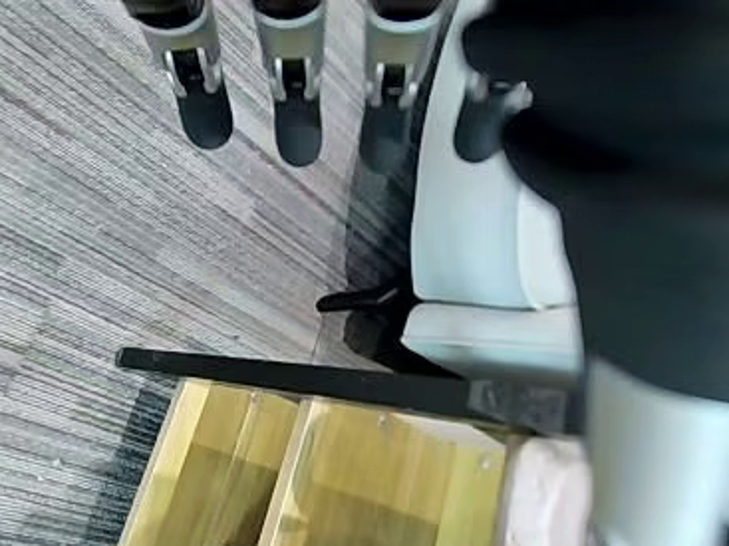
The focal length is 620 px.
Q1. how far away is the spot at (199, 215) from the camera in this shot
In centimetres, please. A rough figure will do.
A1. 73

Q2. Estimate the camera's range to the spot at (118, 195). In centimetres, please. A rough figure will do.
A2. 67

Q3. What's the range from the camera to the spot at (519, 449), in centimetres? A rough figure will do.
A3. 34

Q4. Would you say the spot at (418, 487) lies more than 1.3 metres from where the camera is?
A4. No

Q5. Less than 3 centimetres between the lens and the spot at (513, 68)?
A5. No

